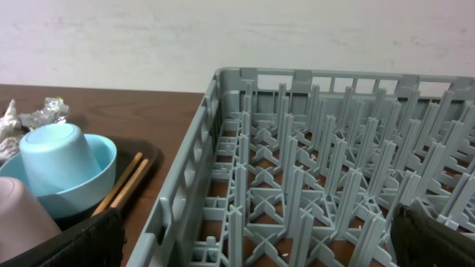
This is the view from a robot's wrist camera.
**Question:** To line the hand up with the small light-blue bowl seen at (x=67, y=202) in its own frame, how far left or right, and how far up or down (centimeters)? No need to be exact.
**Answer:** 19 cm left and 11 cm down

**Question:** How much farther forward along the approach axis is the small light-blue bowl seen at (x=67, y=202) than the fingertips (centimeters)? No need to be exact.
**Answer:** about 15 cm

